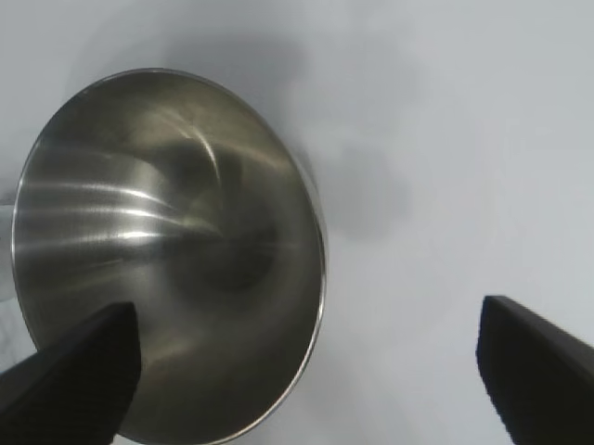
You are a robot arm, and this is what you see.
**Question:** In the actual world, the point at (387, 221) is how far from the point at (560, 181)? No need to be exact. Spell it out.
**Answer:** Ten centimetres.

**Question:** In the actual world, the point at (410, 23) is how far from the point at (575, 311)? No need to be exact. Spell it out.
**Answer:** Nineteen centimetres.

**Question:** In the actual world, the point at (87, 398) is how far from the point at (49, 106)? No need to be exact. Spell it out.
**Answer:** Thirty-one centimetres.

